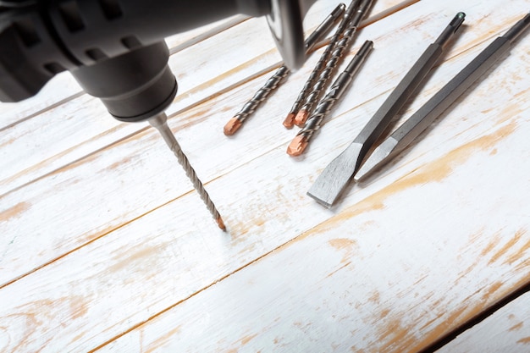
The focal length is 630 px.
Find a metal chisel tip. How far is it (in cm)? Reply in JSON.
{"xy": [336, 176], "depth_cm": 52.8}
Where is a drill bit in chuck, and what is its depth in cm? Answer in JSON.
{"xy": [184, 164], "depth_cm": 46.2}
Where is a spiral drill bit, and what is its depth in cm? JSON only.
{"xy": [281, 74], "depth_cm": 61.4}
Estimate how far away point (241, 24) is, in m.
0.703
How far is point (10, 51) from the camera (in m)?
0.335
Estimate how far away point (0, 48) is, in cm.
33.1
